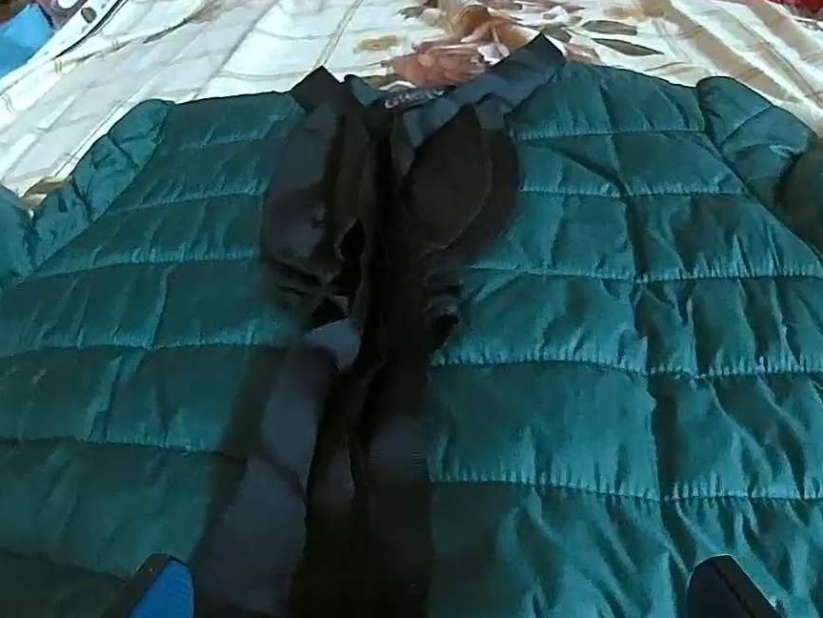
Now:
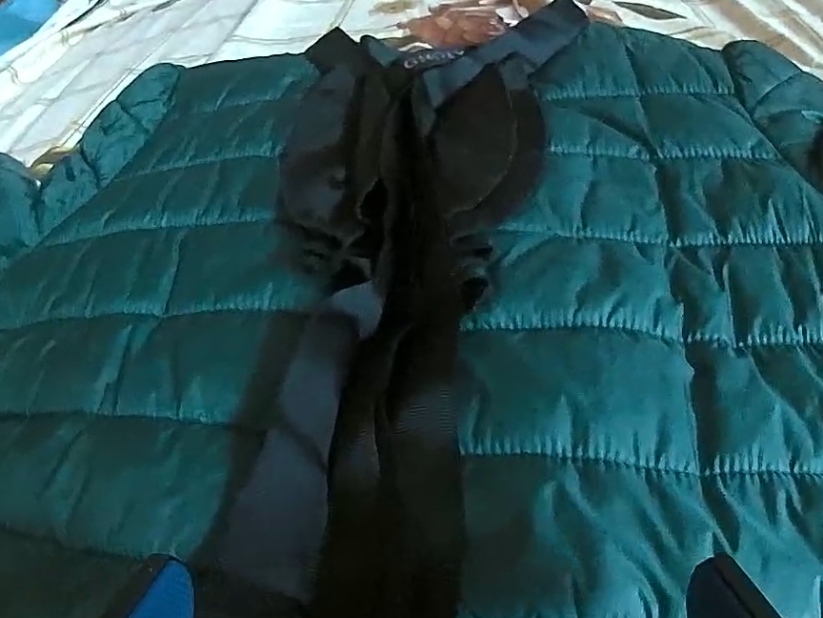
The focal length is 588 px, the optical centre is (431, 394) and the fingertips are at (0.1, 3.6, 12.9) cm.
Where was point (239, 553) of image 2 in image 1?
[220, 573]
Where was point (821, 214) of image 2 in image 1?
[785, 246]
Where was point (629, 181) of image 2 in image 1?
[599, 220]
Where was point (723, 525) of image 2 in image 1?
[680, 548]
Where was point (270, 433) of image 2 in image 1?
[252, 461]
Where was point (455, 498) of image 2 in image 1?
[424, 523]
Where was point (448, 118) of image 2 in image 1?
[425, 159]
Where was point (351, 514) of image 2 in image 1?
[326, 537]
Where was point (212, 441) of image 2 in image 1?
[197, 467]
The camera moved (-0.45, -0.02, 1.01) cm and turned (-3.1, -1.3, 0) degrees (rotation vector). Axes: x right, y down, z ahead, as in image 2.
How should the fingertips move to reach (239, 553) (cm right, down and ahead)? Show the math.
Match in image 1: (220, 573)
Lens distortion: too large to triangulate
Depth by eye ≈ 14.4 cm
Right of the camera ≈ -5.0 cm
Down from the camera ≈ 4.2 cm
From the fingertips = (right, down, depth) − fingertips = (-5.0, 4.2, 14.4) − (0.1, 3.6, 12.9) = (-5.1, 0.6, 1.5) cm
If I closed now, would that point be between the fingertips? no
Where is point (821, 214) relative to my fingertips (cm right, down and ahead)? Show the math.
Match in image 1: (785, 246)
Lens distortion: too large to triangulate
Depth by eye ≈ 19.2 cm
Right of the camera ≈ 15.8 cm
Down from the camera ≈ -7.3 cm
From the fingertips = (right, down, depth) − fingertips = (15.8, -7.3, 19.2) − (0.1, 3.6, 12.9) = (15.7, -10.9, 6.3) cm
If I closed now, would that point be between the fingertips? no
